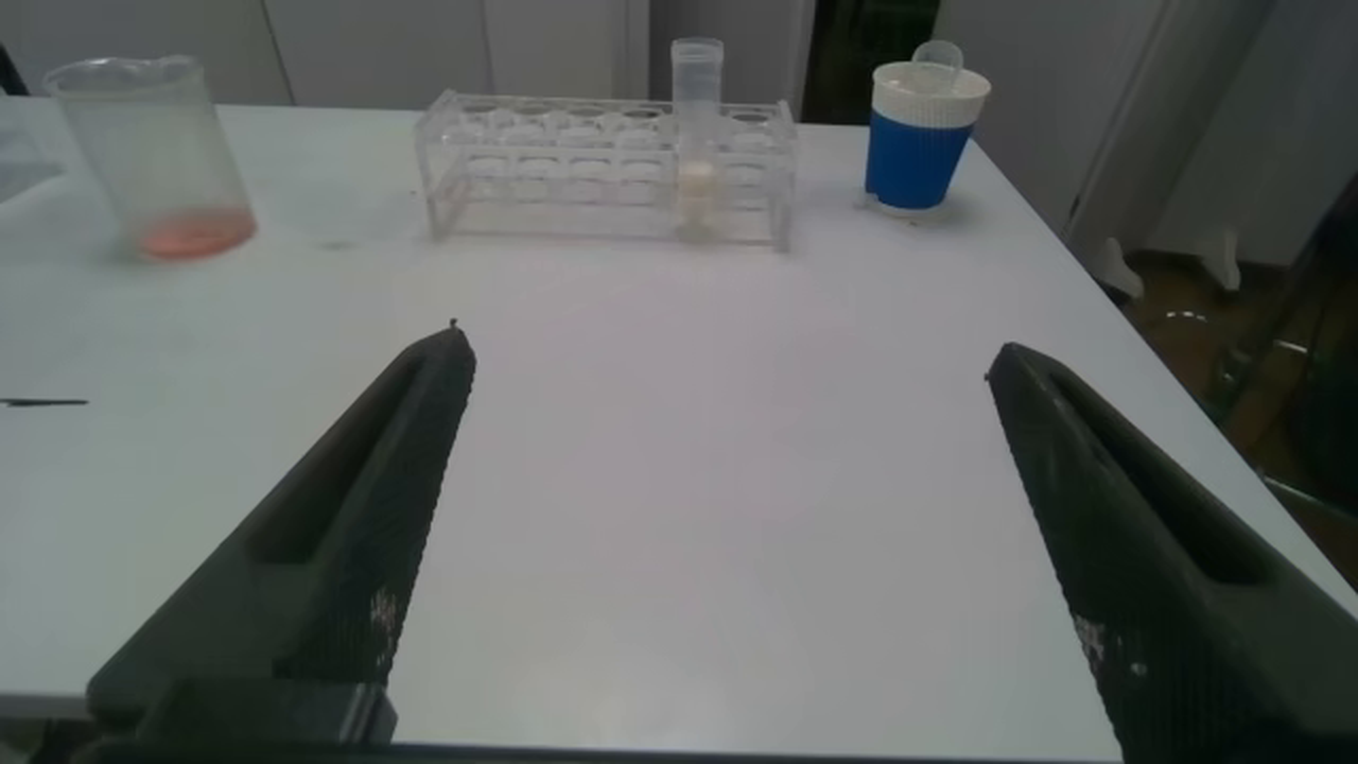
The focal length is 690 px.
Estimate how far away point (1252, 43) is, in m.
1.497
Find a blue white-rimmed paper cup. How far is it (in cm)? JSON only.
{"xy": [921, 124], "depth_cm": 45.5}
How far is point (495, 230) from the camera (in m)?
0.466
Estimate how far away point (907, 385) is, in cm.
35.5
